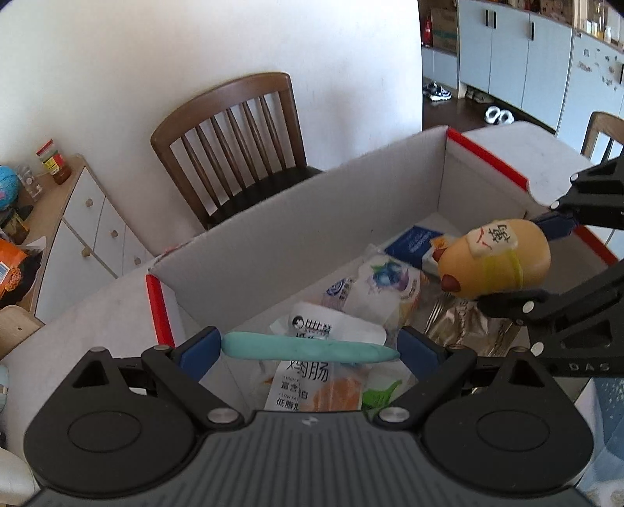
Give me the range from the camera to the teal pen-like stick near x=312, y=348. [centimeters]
14.0 centimeters
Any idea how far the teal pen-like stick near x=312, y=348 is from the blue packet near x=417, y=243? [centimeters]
15.6 centimeters
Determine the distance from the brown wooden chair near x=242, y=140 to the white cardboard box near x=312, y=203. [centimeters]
74.9 centimeters
